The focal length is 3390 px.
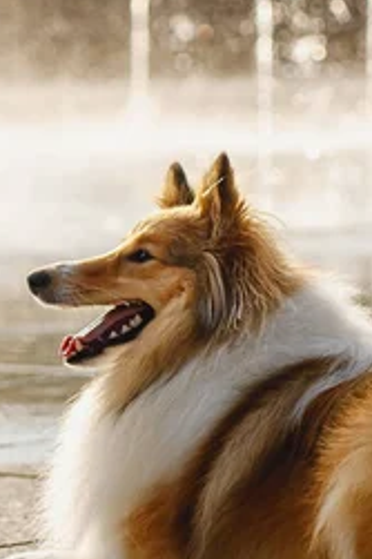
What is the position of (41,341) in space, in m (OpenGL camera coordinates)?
(-0.61, -0.26, -14.34)

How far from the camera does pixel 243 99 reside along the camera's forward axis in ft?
132

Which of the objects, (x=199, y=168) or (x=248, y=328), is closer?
(x=248, y=328)

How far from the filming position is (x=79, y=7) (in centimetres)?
5215

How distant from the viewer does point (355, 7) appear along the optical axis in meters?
51.4

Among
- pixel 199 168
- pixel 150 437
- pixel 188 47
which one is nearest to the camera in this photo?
pixel 150 437

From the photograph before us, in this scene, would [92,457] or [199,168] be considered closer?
[92,457]

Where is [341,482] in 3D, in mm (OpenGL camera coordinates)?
(333, -432, -7261)

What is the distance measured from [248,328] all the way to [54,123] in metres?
26.4

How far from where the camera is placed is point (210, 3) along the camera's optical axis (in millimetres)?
52165

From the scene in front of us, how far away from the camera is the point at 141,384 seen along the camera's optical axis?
26.2 ft

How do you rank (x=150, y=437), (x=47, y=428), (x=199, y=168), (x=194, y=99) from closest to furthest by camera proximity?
(x=150, y=437)
(x=47, y=428)
(x=199, y=168)
(x=194, y=99)

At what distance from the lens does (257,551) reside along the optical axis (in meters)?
7.59

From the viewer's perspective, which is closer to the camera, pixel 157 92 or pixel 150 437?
pixel 150 437

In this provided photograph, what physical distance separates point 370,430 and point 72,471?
1045mm

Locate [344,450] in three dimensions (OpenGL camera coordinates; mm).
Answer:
(342, -371, -7352)

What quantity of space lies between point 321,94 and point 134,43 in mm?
9498

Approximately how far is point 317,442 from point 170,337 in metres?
0.58

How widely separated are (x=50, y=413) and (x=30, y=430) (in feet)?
1.62

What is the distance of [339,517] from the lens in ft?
23.7

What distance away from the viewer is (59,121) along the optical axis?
34.8 metres

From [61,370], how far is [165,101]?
86.0 ft

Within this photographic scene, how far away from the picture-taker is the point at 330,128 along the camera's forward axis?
108 feet
